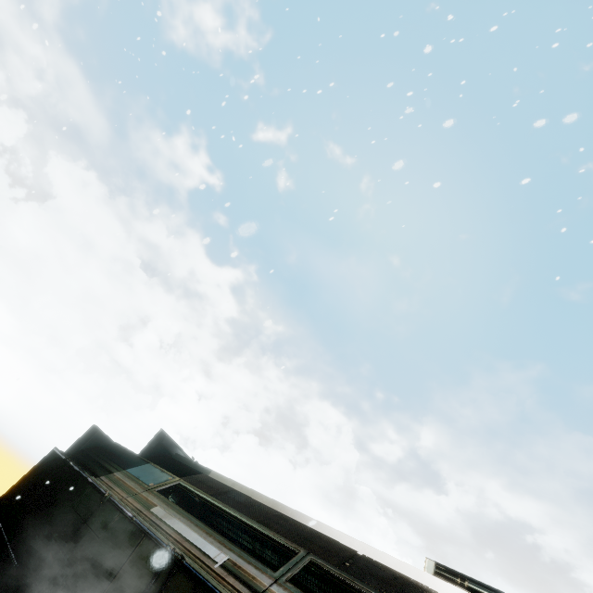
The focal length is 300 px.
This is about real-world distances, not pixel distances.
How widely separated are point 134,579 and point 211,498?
1947mm

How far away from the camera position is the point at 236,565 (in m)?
4.20

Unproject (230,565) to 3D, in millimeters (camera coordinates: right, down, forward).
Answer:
(-937, 3809, 4195)

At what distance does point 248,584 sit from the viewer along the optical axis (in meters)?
3.89

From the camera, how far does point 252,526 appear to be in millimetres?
5684

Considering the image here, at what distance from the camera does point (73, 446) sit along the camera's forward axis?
8.09 m

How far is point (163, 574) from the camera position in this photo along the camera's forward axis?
3990 mm

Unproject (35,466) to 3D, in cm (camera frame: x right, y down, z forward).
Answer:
(-657, 428, 746)

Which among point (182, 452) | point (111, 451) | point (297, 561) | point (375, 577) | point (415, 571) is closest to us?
point (297, 561)

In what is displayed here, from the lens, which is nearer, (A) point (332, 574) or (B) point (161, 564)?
(B) point (161, 564)

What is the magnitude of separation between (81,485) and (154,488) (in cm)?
150

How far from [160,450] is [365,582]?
7642 millimetres

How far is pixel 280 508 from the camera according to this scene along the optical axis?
23.9 feet

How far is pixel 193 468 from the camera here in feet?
30.0

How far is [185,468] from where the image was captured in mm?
9055

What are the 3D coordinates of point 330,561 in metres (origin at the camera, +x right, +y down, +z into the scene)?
(0.60, 4.73, 5.30)

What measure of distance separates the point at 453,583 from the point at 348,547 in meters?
3.26

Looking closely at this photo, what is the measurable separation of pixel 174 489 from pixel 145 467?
10.9 feet

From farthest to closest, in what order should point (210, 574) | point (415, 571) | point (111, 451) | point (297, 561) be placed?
point (111, 451) > point (415, 571) > point (297, 561) > point (210, 574)

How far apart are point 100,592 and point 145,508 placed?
1394mm

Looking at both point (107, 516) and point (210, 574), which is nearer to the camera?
point (210, 574)

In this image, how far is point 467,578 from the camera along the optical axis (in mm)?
6871

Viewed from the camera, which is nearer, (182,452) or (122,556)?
(122,556)
